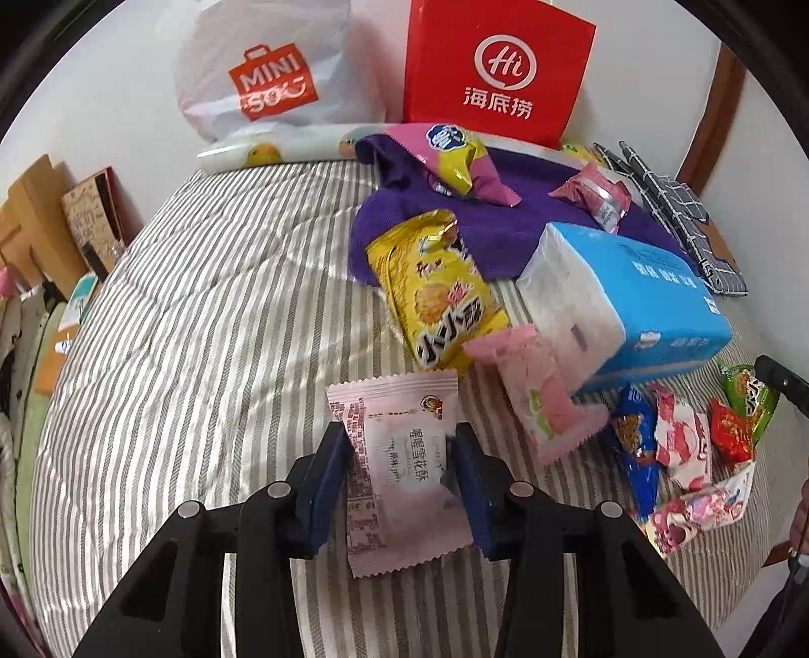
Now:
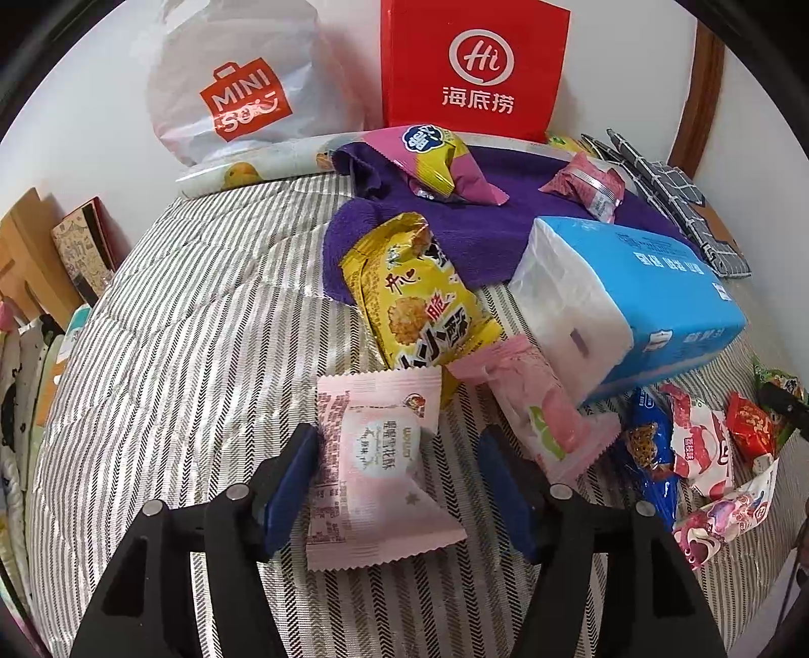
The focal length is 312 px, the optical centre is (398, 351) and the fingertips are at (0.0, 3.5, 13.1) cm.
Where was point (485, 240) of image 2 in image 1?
[500, 239]
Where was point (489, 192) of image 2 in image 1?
[503, 193]
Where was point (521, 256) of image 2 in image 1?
[530, 256]
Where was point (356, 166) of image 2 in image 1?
[379, 157]
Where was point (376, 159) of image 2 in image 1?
[398, 152]
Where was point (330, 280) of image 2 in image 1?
[356, 263]
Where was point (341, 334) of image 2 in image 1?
[364, 312]
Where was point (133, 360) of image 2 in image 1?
[155, 325]
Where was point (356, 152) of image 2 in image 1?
[379, 144]
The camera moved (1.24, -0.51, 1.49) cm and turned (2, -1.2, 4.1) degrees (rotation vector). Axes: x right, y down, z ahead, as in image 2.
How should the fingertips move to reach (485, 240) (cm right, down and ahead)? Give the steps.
Same point in image 1: (500, 239)
Lens distortion: too large to triangulate
Depth ~ 15.3 cm
Right of the camera ~ 4.6 cm
Down from the camera ~ -5.9 cm
Offset = (right, down, depth) - fingertips = (4.6, -5.9, 15.3) - (0.0, 3.5, 13.1) = (4.6, -9.4, 2.2) cm
Between the fingers? no
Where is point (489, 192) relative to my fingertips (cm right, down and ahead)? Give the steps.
Same point in image 1: (503, 193)
Lens distortion: too large to triangulate
Depth ~ 23.8 cm
Right of the camera ~ 7.9 cm
Down from the camera ~ -13.9 cm
Offset = (right, down, depth) - fingertips = (7.9, -13.9, 23.8) - (0.0, 3.5, 13.1) = (7.9, -17.4, 10.7) cm
Between the fingers? no
